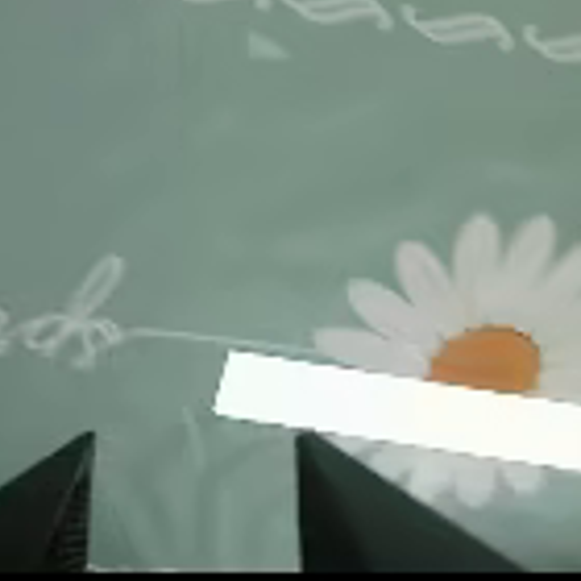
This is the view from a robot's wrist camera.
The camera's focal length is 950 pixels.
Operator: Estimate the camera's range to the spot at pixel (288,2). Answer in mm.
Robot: The camera is 269 millimeters from the spot at pixel (288,2).
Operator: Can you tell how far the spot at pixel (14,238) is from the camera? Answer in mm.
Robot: I'd say 294 millimeters.
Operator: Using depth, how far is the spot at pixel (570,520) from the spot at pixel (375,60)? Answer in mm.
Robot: Around 198 millimeters.
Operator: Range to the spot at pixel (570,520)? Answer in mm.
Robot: 375 millimeters from the camera.
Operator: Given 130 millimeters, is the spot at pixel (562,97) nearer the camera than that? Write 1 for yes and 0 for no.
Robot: 0
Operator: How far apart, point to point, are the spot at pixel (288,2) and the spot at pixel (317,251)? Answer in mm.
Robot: Looks like 80 millimeters.
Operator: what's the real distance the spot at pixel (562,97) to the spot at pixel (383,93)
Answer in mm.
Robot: Best guess: 53 millimeters.
